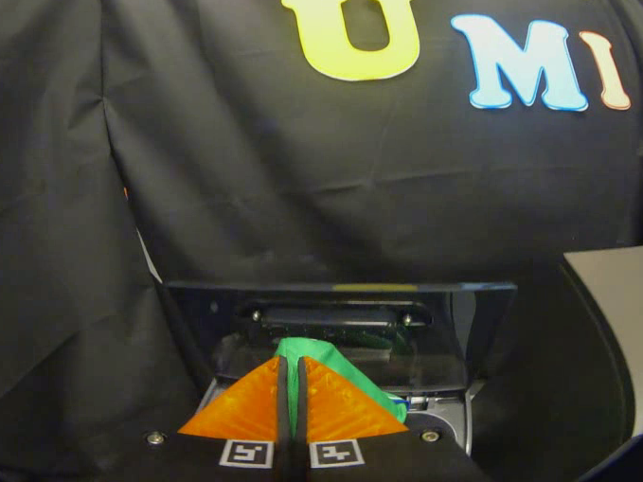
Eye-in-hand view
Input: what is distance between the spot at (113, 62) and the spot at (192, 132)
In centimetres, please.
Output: 31.5 cm
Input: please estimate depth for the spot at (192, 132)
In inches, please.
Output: 24.7 in
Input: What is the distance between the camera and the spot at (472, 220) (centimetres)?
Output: 75.2 cm
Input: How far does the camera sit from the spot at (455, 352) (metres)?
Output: 0.314 m
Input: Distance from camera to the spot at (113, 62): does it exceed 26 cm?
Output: Yes
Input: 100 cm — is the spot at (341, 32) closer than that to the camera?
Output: Yes
